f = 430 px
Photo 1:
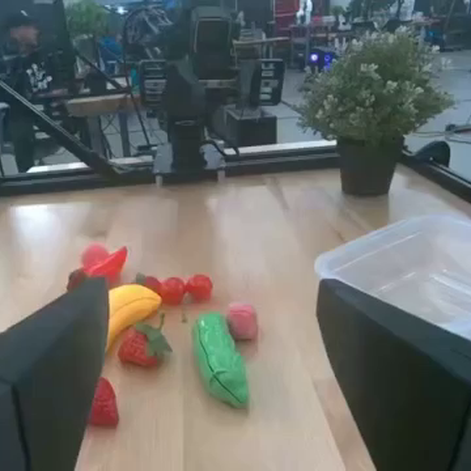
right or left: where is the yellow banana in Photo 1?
left
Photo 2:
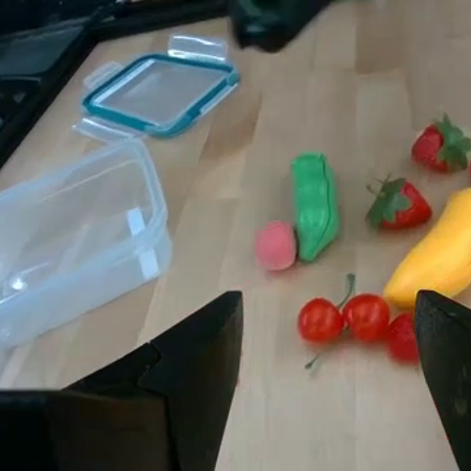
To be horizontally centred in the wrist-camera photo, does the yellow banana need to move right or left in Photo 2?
left
